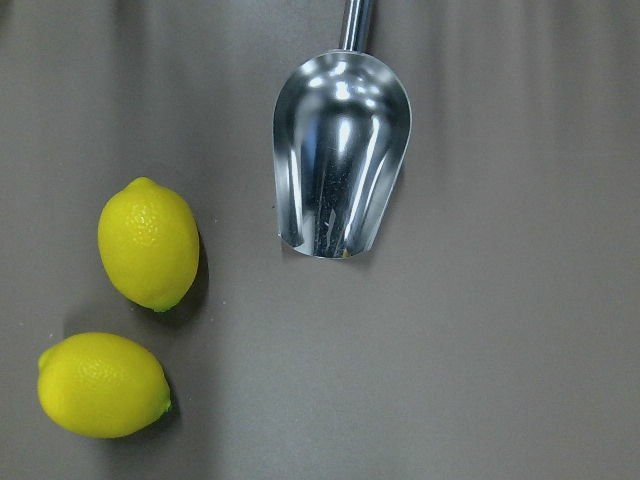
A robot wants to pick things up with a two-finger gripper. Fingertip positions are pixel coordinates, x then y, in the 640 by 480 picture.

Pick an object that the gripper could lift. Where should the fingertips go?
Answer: [[101, 206], [203, 282]]

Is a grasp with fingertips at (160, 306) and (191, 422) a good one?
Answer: No

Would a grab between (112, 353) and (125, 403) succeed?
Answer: No

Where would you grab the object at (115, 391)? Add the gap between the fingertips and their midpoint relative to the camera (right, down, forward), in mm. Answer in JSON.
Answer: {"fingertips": [[87, 322], [131, 438]], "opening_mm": 90, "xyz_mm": [-153, 103, 333]}

